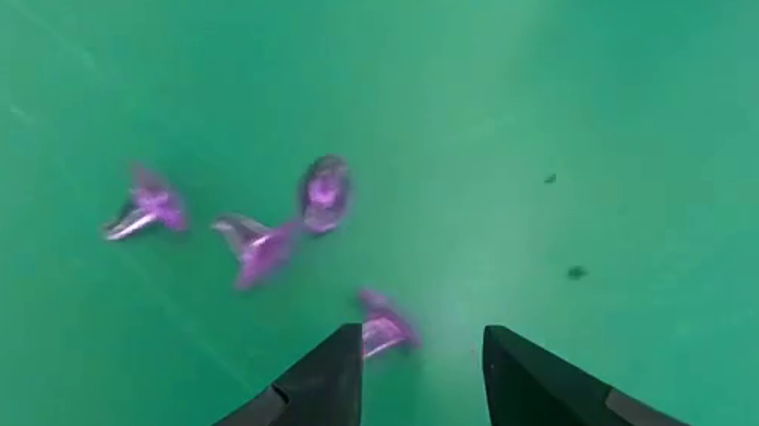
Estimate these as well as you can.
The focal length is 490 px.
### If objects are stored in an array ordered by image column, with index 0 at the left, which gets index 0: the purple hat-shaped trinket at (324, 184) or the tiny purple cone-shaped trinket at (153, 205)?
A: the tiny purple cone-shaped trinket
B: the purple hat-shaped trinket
A

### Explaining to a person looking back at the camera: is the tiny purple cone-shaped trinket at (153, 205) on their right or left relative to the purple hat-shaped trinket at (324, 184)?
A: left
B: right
B

